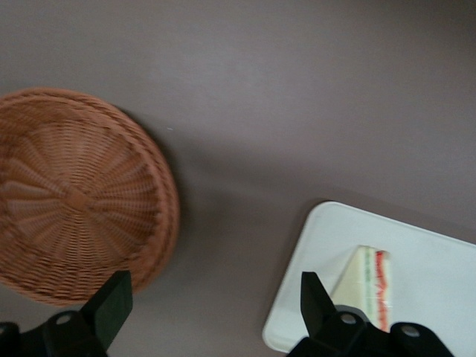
claw tip to the basket @ (90,201) distance ... 31.3cm.
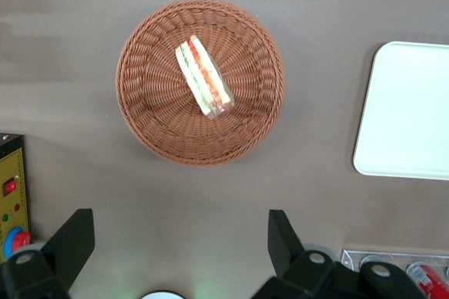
claw tip to the basket @ (163,115) distance ... 42.0cm.
